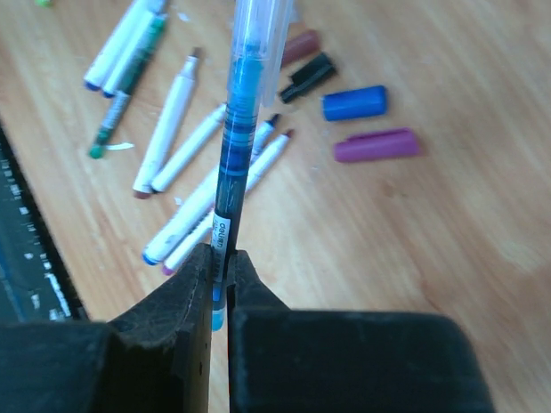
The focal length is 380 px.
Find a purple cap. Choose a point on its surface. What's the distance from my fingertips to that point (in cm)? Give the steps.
Where the fingertips would meet: at (222, 256), depth ~ 14.9 cm
Purple cap: at (389, 144), depth ~ 19.5 cm
Ahead = object depth - fingertip depth = 19.5 - 14.9 = 4.6 cm
Right of the fingertips ~ 8.4 cm
Down from the fingertips ~ -5.1 cm
Straight-line distance = sqrt(ahead**2 + right**2 + down**2) = sqrt(4.6**2 + 8.4**2 + (-5.1)**2) = 10.9 cm
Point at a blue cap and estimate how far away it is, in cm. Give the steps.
Location: (362, 102)
Edge pixels: (322, 108), (386, 99)
Apparent span = sqrt((386 - 322)**2 + (108 - 99)**2) = 65 px
Real span ~ 3.2 cm
Distance = focal length * real span / apparent span = 380 * 3.2 / 65 = 18.7 cm
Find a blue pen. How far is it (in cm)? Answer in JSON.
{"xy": [258, 52], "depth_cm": 10.1}
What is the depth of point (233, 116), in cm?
11.1
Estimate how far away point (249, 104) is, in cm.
10.9
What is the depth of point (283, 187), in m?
0.234
